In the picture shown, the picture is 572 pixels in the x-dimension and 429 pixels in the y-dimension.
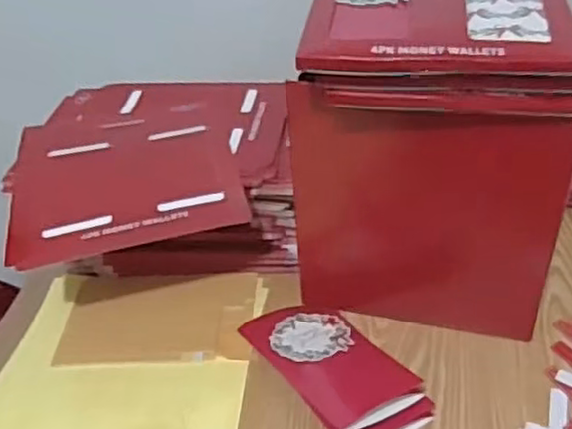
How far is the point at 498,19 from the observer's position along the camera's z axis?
466 millimetres

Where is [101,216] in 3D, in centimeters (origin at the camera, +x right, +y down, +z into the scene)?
(-15.2, 0.4, 60.3)

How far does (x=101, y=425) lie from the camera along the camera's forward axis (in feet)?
1.851

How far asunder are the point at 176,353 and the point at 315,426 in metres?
0.146

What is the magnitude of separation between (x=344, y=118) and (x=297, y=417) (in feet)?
0.801

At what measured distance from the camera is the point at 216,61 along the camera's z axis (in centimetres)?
109.0

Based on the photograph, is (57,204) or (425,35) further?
(57,204)

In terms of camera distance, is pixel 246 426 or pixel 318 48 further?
pixel 246 426

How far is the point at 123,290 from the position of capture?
0.685m

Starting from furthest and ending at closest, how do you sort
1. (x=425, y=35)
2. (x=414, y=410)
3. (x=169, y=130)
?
(x=169, y=130) → (x=414, y=410) → (x=425, y=35)

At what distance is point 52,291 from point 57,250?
4.60 inches

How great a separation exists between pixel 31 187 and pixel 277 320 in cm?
24.6

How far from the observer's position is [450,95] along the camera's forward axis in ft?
1.556

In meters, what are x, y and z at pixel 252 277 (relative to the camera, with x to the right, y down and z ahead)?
(-0.031, 0.064, 0.686)

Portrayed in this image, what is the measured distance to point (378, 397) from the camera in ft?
1.723

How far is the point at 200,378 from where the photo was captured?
0.587 metres

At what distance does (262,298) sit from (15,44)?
1.971ft

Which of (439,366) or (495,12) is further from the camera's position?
(439,366)

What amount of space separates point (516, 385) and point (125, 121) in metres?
0.470

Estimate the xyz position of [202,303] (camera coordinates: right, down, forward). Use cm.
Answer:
(-7.7, 8.7, 66.5)

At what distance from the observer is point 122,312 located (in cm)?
65.9

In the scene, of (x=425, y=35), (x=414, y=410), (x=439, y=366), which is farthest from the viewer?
(x=439, y=366)

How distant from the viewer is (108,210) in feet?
2.007
